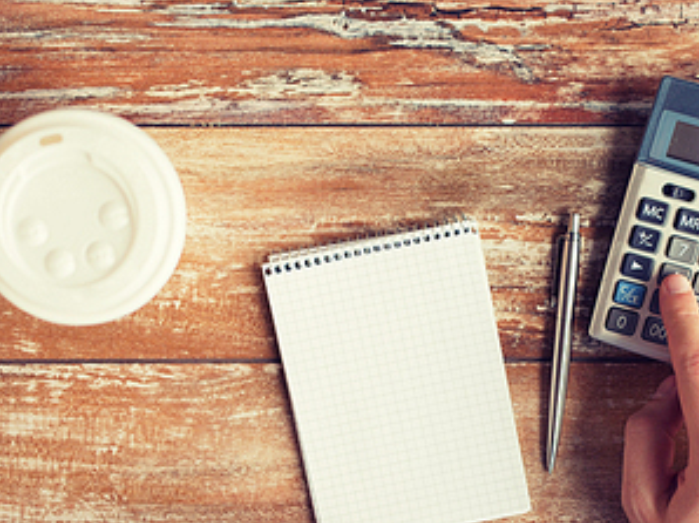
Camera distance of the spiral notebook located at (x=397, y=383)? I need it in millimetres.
481
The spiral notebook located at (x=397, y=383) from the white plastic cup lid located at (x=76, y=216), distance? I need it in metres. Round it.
0.16
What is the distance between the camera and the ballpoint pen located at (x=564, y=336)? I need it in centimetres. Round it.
47
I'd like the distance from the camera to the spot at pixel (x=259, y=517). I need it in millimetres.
487
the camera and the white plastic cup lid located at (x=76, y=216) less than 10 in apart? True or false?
false
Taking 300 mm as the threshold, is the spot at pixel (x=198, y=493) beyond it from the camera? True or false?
true
